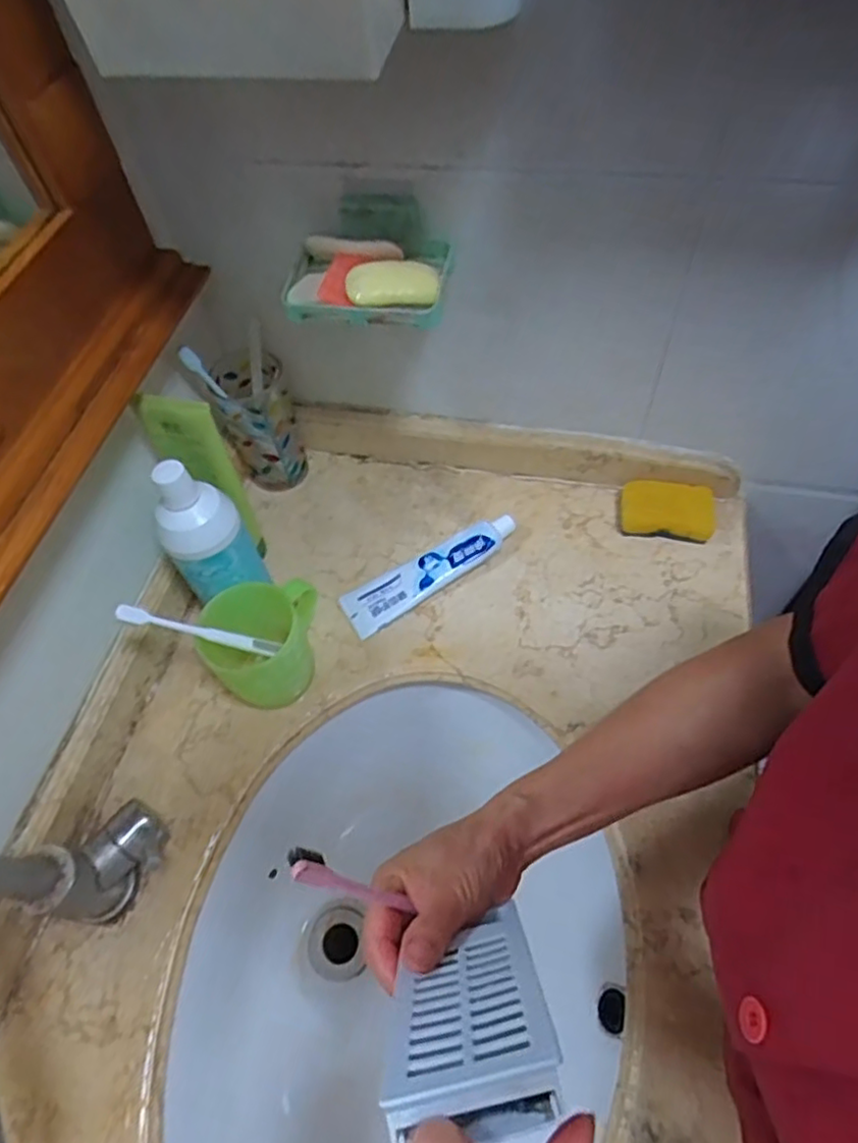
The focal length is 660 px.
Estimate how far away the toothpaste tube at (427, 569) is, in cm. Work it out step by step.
Edges: (349, 621), (515, 522)
Actual size ~ 19.8 cm
Size in pixels = sqrt((515 - 349)**2 + (621 - 522)**2) = 193 px
Distance = focal length * actual size / size in pixels = 660 * 19.8 / 193 = 67.7 cm
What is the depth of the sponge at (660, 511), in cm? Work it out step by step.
Edges: (617, 505), (716, 515)
Actual size ~ 10.5 cm
Size in pixels = sqrt((716 - 617)**2 + (515 - 505)**2) = 100 px
Distance = focal length * actual size / size in pixels = 660 * 10.5 / 100 = 69.3 cm
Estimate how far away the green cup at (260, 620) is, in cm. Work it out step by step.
Edges: (257, 582), (257, 708)
Actual size ~ 11.3 cm
Size in pixels = 708 - 582 = 126 px
Distance = focal length * actual size / size in pixels = 660 * 11.3 / 126 = 59.2 cm
